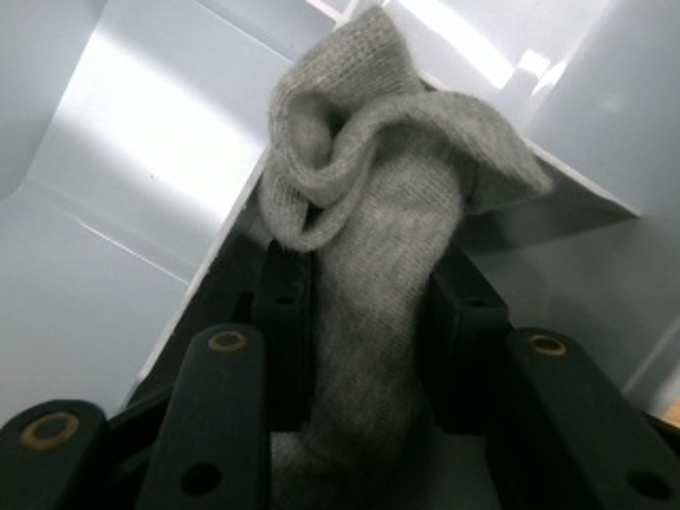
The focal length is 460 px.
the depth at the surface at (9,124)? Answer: The surface at (9,124) is at a depth of 10.8 cm.
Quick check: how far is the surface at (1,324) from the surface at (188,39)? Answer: The direct distance between the surface at (1,324) and the surface at (188,39) works out to 8.3 cm.
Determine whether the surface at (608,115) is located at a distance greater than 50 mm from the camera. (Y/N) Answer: Y
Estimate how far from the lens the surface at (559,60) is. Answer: Seen from the camera, the surface at (559,60) lies at a depth of 12.6 cm.
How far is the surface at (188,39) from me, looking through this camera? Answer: Looking through the camera, the surface at (188,39) is about 12.1 cm away.
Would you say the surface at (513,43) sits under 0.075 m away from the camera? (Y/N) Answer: N
